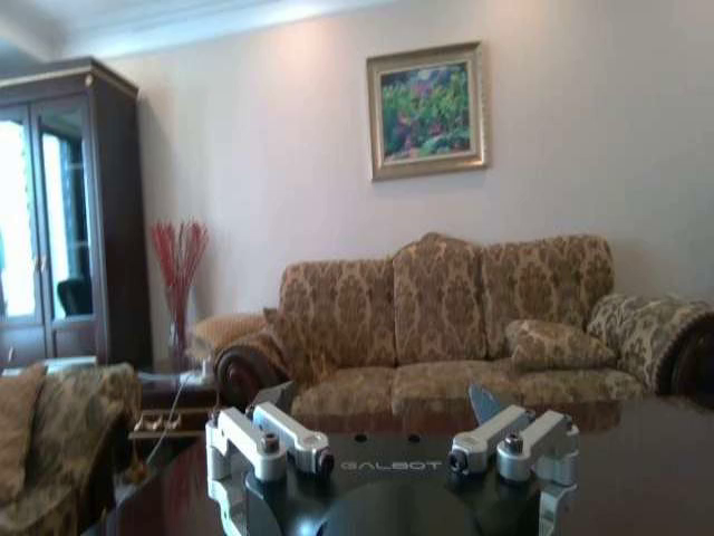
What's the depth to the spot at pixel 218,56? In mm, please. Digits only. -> 2666
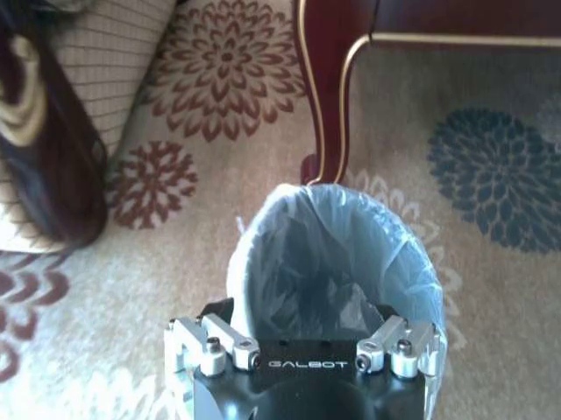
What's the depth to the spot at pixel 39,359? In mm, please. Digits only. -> 503
